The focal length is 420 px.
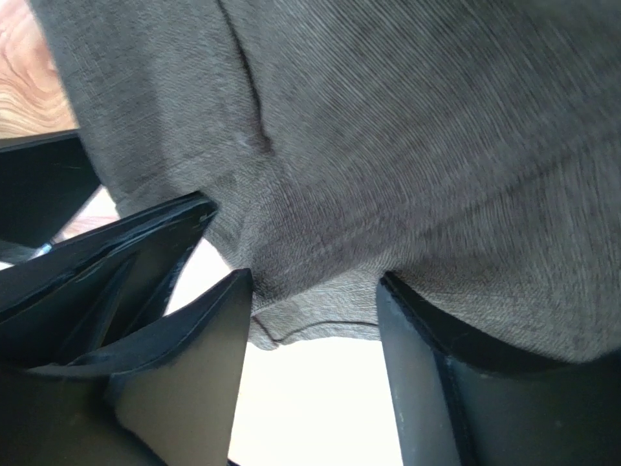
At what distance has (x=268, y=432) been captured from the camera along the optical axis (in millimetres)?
301

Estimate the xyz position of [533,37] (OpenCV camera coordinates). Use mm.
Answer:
(46, -40, 85)

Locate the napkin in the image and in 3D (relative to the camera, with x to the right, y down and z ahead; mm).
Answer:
(492, 145), at (44, -21, 99)

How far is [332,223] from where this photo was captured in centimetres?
13.3

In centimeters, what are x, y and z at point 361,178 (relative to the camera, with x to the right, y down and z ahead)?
(1.5, -1.6, 12.1)

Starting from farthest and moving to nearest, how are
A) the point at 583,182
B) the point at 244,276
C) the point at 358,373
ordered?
the point at 358,373 → the point at 244,276 → the point at 583,182

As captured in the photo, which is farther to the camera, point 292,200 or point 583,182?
point 292,200

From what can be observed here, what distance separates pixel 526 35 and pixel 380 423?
181 millimetres

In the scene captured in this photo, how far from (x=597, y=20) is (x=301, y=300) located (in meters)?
0.117

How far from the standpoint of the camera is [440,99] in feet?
0.329

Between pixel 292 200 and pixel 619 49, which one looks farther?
pixel 292 200

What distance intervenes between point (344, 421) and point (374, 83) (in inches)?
7.20

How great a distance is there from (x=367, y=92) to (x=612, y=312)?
0.084 m

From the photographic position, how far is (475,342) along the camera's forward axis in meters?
0.082

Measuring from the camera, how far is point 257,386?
0.883 ft

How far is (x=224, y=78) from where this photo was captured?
130mm

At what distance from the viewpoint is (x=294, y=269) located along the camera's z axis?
0.475ft

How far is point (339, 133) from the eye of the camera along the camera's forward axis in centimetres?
11.7
